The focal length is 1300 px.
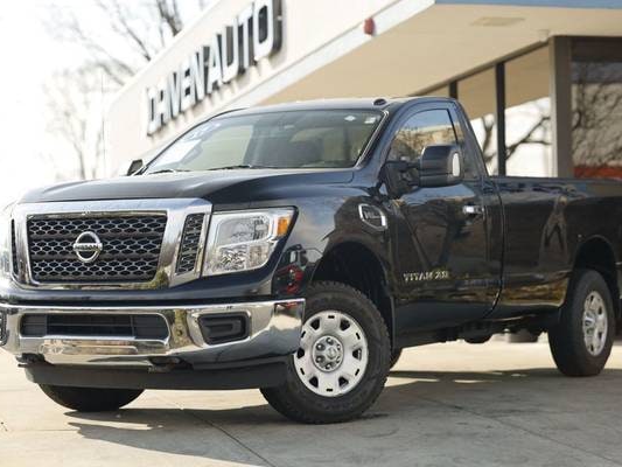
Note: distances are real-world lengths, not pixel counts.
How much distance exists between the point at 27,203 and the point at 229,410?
195 cm

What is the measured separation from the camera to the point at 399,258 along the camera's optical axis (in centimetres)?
818

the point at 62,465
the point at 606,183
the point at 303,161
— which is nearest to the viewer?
the point at 62,465

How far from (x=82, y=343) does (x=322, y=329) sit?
4.58ft

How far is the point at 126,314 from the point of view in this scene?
728cm

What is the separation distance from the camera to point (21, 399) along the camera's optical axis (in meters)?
9.51

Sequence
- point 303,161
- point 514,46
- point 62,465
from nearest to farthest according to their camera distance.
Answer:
point 62,465
point 303,161
point 514,46

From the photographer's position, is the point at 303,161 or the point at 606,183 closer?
the point at 303,161

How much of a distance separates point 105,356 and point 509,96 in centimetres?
1010

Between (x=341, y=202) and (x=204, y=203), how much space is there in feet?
2.96

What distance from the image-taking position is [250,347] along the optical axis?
7202 mm

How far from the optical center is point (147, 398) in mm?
9414

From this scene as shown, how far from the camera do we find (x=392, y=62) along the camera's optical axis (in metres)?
17.0

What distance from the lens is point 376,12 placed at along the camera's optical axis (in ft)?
48.5

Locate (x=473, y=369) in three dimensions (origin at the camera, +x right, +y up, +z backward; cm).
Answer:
(145, -121, -1155)

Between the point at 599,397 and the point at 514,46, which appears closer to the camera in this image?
the point at 599,397

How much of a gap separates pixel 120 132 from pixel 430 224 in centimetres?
3089

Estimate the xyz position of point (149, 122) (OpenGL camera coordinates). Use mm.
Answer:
(-4068, 2815, -32778)

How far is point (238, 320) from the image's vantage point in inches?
283

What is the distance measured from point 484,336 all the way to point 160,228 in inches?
131

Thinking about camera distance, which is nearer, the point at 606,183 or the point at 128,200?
the point at 128,200

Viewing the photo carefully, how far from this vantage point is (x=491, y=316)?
926 centimetres

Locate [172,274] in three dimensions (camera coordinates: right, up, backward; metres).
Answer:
(-0.78, -0.23, -7.24)
